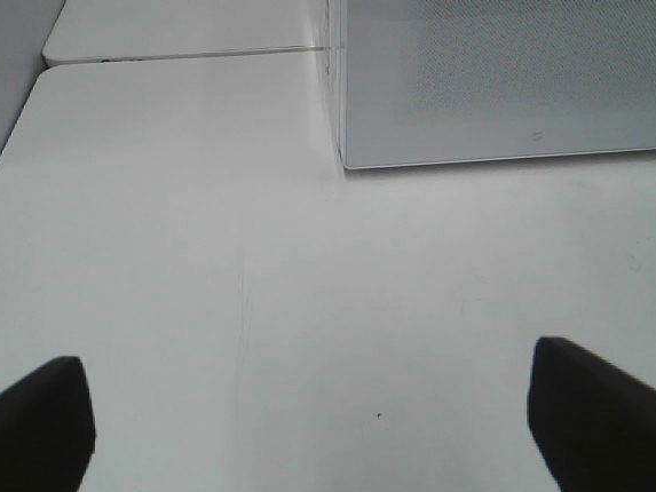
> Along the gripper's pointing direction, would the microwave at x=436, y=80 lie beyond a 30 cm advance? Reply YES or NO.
YES
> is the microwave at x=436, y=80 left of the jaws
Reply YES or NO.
NO
